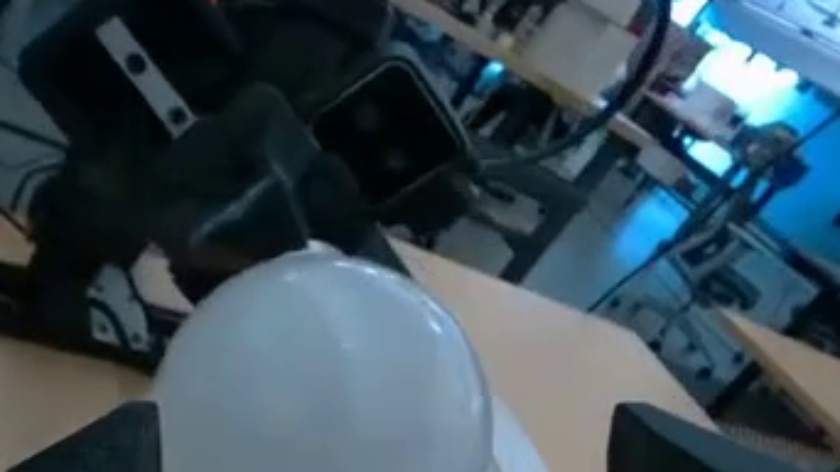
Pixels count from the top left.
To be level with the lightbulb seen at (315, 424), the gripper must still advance 3.0 cm.
